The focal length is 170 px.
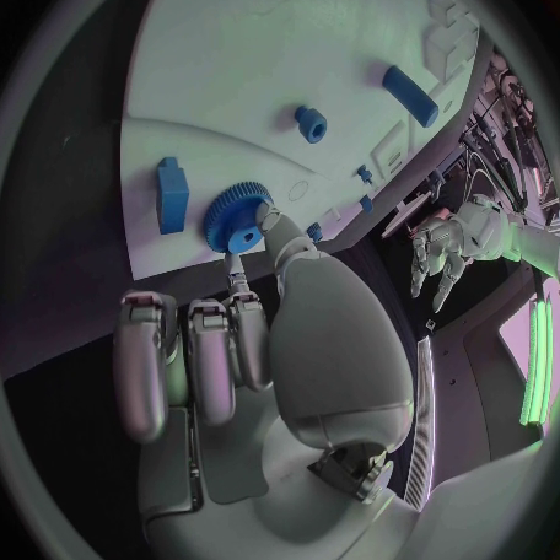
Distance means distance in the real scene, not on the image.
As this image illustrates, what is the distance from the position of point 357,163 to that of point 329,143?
0.094 meters

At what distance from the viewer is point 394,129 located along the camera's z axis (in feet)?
0.444

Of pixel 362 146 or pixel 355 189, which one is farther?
pixel 355 189

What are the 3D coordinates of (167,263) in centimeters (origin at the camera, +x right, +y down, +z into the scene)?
(-10.0, -1.2, 12.8)

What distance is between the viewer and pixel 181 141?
0.204 feet

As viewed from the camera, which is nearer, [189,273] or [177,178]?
[177,178]

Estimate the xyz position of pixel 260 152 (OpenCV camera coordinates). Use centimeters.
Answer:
(-1.2, -6.6, 9.5)

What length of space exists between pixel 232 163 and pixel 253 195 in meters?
0.025

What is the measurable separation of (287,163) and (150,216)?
0.334 ft

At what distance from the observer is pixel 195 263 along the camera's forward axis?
15.9 centimetres

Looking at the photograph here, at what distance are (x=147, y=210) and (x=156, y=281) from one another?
8.2 cm

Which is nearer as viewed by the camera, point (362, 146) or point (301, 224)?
point (362, 146)

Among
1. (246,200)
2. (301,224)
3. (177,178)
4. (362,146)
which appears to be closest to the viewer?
(177,178)

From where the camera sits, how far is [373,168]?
20.0 centimetres

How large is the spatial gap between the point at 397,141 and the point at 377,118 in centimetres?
8.2

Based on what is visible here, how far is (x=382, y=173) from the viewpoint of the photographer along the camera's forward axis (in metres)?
0.214

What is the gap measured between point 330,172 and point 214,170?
4.00 inches

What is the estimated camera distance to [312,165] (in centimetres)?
11.3

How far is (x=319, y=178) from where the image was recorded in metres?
0.156

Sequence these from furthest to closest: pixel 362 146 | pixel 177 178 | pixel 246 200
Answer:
pixel 362 146 → pixel 246 200 → pixel 177 178

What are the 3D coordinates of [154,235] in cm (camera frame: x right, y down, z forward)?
(-8.8, -2.6, 9.5)

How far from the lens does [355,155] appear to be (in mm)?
152

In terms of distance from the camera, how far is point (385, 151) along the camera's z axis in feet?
0.515
